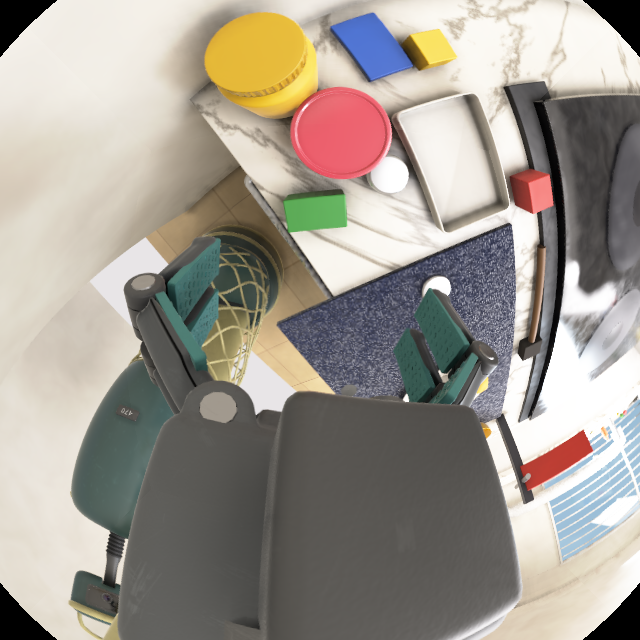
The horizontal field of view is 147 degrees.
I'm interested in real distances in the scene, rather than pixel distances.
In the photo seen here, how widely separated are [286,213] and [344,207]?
0.066m

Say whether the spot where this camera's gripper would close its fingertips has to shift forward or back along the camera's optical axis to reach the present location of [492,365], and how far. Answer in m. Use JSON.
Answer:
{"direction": "back", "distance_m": 0.050}

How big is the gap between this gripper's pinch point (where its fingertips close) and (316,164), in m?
0.176

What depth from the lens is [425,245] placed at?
12.93 inches

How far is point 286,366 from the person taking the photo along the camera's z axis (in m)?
1.872

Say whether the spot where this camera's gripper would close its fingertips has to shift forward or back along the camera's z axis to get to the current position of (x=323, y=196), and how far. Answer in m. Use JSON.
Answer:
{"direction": "forward", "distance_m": 0.116}

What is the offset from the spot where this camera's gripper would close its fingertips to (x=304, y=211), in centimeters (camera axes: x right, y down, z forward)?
(-1.7, -11.2, 12.6)

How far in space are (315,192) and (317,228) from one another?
0.049m

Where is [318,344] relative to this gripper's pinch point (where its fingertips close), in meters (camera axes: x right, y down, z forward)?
(-0.002, 0.053, 0.300)

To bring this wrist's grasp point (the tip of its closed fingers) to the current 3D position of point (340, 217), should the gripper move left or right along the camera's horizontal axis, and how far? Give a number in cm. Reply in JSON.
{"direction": "right", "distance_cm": 2.4}

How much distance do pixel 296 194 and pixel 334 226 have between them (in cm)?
6.5

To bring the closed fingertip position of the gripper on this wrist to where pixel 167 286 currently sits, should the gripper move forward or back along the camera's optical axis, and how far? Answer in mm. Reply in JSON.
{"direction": "back", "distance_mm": 59}

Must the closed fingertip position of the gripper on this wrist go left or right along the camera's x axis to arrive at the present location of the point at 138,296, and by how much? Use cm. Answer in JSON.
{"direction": "left", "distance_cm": 5.8}

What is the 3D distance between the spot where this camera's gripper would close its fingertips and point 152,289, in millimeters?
86

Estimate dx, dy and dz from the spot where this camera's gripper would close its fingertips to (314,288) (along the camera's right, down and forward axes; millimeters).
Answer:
(-32, -173, 1308)

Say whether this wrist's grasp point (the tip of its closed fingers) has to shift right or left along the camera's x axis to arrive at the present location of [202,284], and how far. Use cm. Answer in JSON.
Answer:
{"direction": "left", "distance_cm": 5.2}

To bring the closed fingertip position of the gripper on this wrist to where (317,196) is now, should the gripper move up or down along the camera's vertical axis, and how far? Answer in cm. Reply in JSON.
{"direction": "up", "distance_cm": 12.6}

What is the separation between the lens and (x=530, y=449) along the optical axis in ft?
5.401

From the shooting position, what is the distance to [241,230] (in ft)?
3.745

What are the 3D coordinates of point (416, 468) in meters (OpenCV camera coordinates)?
(0.011, 0.017, 0.024)
